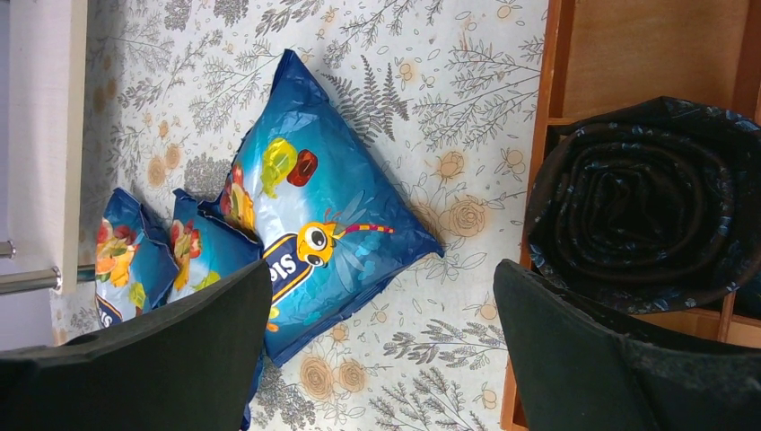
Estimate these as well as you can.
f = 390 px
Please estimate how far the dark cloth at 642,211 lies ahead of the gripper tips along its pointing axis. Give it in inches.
1.8
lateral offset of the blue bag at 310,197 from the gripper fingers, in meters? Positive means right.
-0.055
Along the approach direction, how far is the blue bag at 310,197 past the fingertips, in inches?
4.6
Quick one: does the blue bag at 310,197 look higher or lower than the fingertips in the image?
higher
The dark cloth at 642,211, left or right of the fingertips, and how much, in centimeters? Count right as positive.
+13.0
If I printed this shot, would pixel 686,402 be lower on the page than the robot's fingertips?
yes
